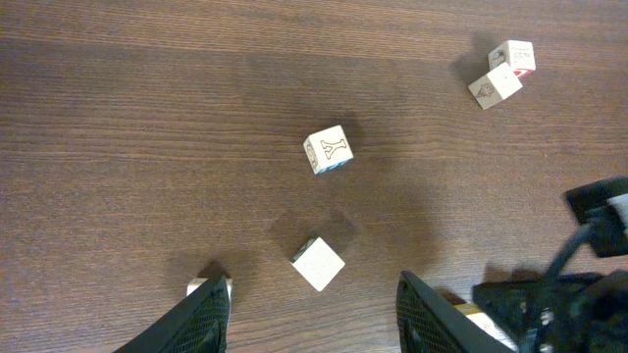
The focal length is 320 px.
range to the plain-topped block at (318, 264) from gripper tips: 15.7 centimetres
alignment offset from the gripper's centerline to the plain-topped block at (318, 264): 0.4 centimetres to the right, then 9.8 centimetres down
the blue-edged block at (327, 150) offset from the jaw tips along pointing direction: 17.8 centimetres
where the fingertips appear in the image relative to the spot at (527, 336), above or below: above
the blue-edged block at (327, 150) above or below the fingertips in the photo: above
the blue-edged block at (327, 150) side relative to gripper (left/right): right
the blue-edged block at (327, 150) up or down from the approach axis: down
